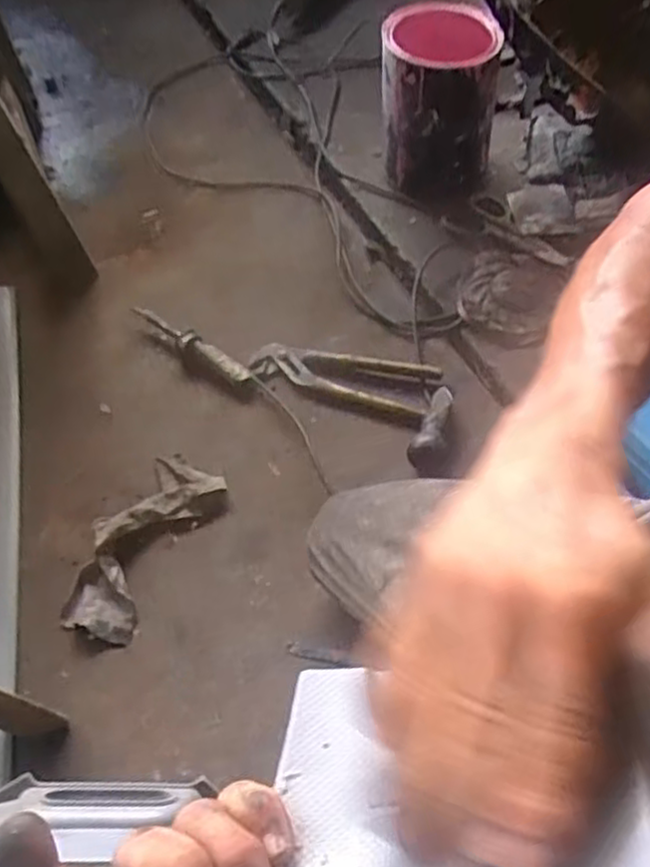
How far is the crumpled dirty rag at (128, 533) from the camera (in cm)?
79.7
